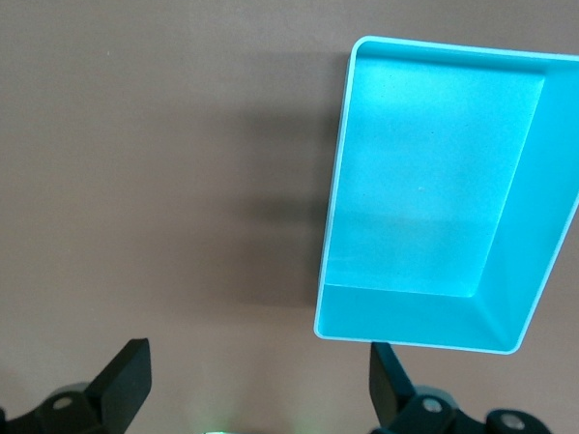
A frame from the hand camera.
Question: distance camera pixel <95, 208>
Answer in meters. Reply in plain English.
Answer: The z-distance from the camera to pixel <95, 208> is 0.490 m.

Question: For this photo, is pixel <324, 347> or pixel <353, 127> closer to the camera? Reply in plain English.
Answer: Of pixel <324, 347> and pixel <353, 127>, the camera is closer to pixel <353, 127>.

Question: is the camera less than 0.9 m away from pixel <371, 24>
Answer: yep

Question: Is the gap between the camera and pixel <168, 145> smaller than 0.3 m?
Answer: nope

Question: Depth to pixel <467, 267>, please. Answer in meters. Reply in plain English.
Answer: Pixel <467, 267> has a depth from the camera of 0.509 m.

